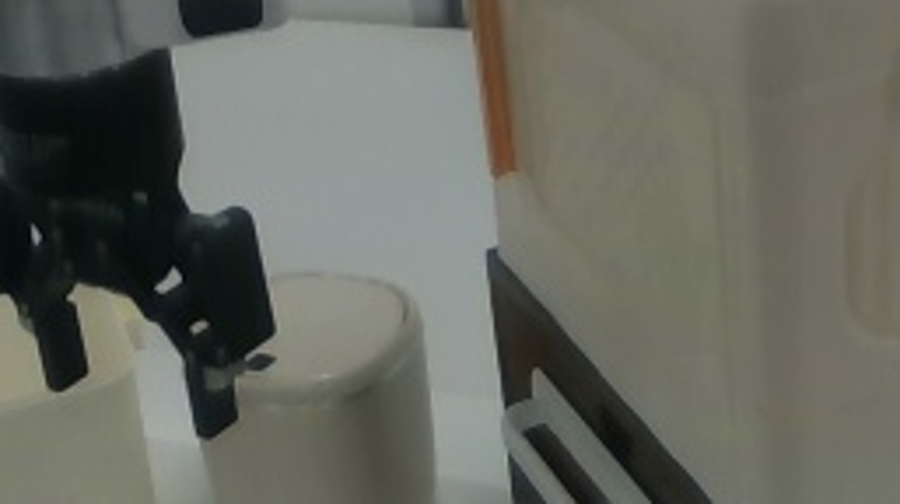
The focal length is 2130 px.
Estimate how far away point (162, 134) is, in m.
0.842
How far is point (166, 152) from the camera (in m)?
0.846
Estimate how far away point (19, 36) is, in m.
0.795
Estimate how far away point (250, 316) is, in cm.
87.1
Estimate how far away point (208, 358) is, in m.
0.874
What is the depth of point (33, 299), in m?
0.919
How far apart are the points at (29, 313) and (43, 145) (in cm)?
11.7
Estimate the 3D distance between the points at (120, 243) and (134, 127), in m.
0.055
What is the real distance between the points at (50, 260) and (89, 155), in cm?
7.6
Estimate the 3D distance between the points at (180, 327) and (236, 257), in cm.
4.2
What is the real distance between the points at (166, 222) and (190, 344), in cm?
5.2
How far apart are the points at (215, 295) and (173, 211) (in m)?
0.042
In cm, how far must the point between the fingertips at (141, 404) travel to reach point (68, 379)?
4.2
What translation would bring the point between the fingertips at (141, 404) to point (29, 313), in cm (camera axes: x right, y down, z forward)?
-4.8, -3.9, -0.6
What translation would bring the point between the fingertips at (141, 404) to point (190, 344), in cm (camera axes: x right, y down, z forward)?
2.7, -2.2, -6.1
